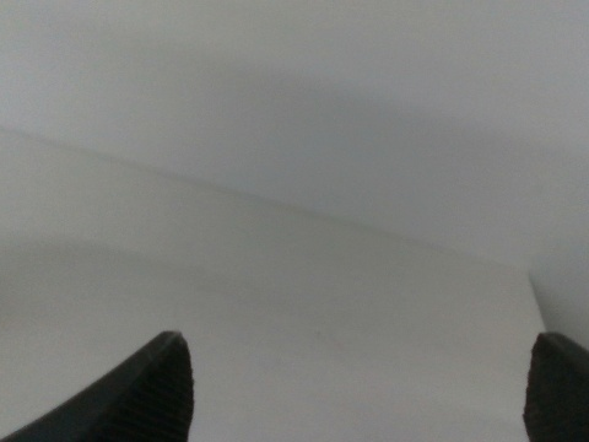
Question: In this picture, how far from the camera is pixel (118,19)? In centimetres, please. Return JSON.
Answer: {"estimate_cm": 62.1}

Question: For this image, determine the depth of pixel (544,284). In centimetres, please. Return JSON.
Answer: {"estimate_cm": 66.9}

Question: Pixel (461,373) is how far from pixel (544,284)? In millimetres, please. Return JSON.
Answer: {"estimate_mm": 249}

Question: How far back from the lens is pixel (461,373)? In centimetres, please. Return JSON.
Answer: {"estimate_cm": 48.6}

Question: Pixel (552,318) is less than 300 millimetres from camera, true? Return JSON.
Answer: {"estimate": false}

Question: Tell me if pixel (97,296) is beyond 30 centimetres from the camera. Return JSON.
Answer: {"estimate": true}

